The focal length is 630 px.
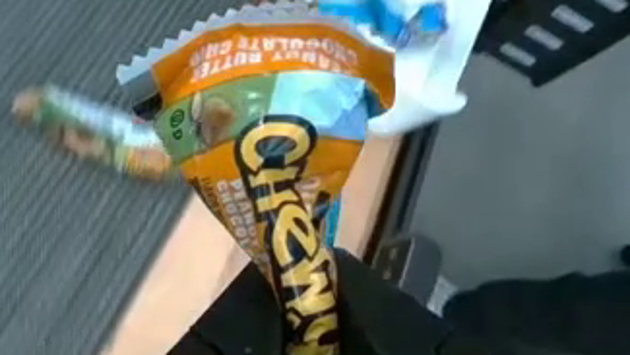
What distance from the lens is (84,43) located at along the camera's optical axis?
0.449 m

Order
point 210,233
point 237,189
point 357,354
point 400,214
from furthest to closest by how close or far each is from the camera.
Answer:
point 400,214, point 210,233, point 237,189, point 357,354

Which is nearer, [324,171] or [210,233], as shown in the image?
[324,171]

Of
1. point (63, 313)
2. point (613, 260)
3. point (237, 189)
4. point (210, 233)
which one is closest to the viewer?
point (237, 189)

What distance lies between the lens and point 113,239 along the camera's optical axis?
416 millimetres

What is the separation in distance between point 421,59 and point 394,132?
6.5cm

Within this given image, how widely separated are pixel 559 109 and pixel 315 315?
5.591 ft

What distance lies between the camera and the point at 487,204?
1486 mm

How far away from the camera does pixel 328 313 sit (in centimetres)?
8.3

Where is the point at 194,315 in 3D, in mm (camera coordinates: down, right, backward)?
(95, -84, -426)

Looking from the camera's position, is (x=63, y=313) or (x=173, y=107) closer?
(x=173, y=107)

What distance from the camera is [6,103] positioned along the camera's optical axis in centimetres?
41.0

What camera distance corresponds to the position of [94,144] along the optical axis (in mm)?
416

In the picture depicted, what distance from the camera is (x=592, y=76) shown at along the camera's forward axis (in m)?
1.757

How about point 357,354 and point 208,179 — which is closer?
point 357,354

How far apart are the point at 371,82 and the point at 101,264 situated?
0.352 m

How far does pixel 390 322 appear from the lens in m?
0.078

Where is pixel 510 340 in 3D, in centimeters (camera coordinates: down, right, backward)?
(26.7, 31.3, -109.2)

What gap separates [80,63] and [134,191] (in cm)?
10.5

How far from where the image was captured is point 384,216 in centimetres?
51.7

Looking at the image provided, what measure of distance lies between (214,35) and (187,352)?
0.048m

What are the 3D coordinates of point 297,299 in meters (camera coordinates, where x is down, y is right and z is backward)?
(0.016, -0.003, -0.085)
